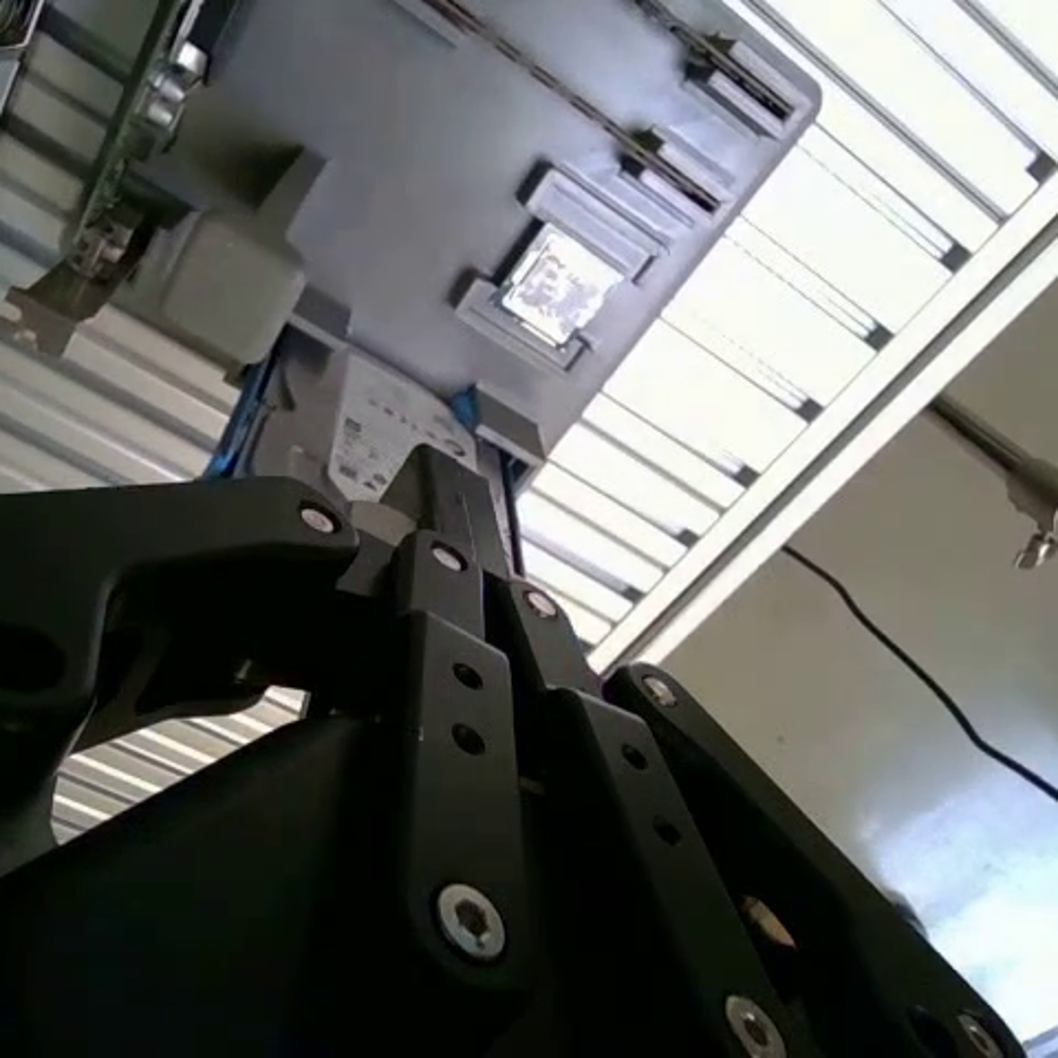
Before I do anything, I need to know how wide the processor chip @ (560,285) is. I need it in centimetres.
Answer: 3.5
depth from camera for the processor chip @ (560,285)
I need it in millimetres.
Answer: 333
